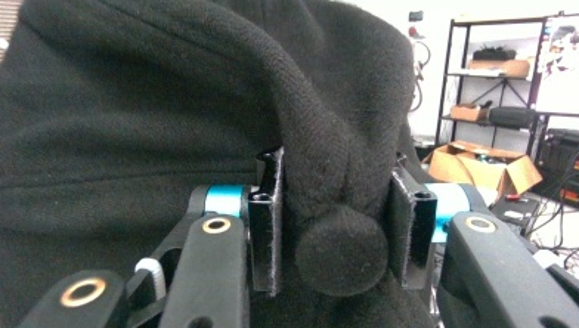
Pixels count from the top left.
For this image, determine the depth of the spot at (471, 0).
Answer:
2574 millimetres.
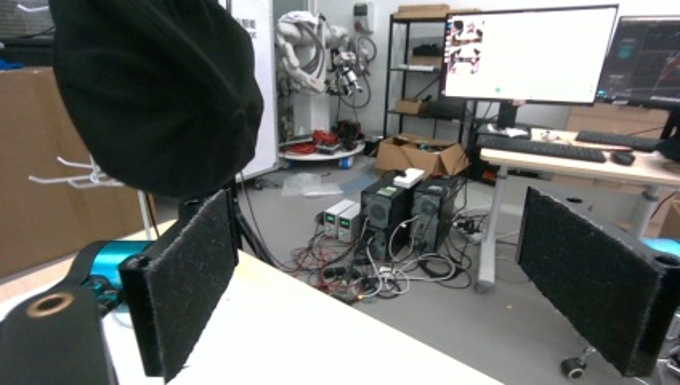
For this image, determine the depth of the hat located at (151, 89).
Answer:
315 millimetres.
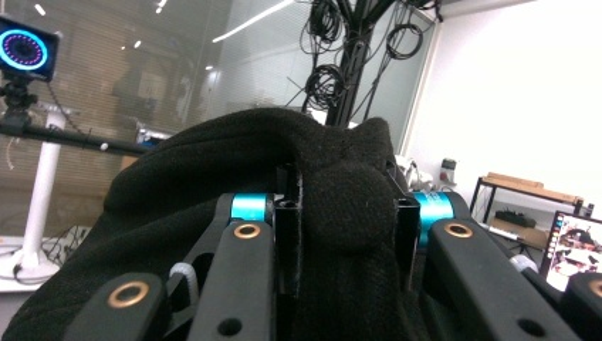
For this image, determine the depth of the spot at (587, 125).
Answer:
2406 millimetres.
